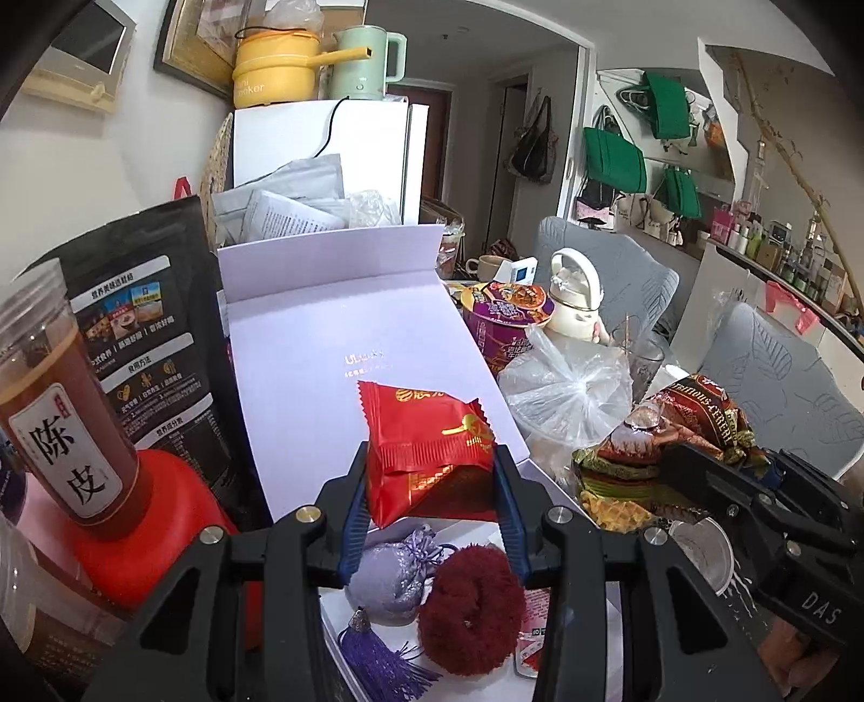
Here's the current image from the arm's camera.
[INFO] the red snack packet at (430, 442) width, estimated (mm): 39
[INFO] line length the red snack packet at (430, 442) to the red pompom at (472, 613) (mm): 168
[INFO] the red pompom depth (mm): 177
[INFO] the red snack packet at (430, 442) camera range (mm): 96
